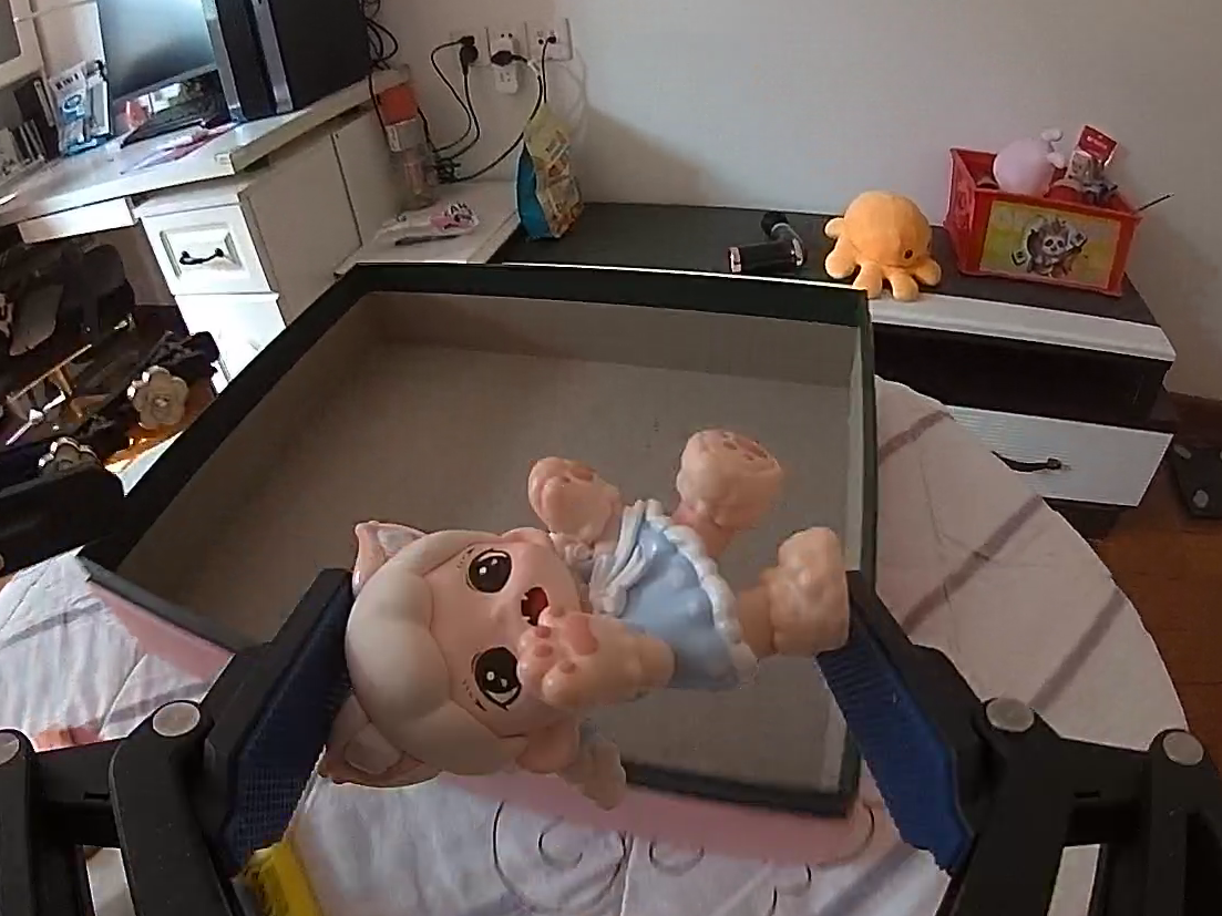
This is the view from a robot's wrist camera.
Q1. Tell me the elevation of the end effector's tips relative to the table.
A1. 10.4 cm.

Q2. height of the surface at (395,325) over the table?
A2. 1.8 cm.

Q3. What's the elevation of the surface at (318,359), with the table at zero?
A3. 2.9 cm.

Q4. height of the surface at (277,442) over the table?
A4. 1.6 cm.

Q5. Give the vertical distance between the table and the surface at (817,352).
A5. 1.9 cm.

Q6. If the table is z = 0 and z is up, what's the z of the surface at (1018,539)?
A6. 0.0 cm.

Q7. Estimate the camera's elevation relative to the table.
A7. 21.3 cm.

